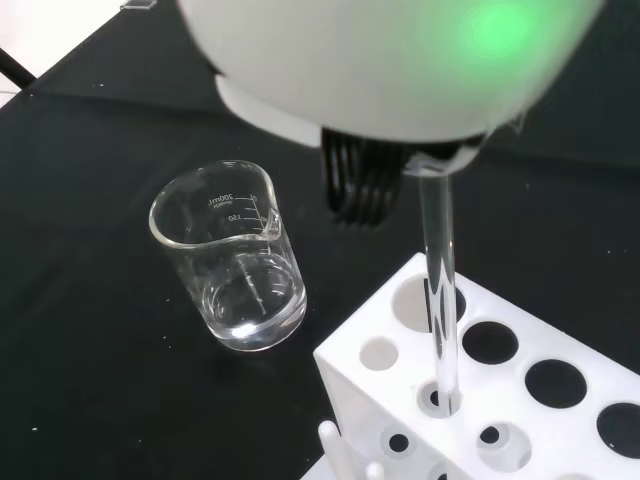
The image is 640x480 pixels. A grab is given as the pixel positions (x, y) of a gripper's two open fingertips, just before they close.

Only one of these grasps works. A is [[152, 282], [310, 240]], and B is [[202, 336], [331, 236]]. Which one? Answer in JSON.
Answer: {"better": "A", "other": "slips"}

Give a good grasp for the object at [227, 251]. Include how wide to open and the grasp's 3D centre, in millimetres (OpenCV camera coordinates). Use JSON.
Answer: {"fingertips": [[151, 269], [299, 206]], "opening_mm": 90, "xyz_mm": [-54, -2, 344]}

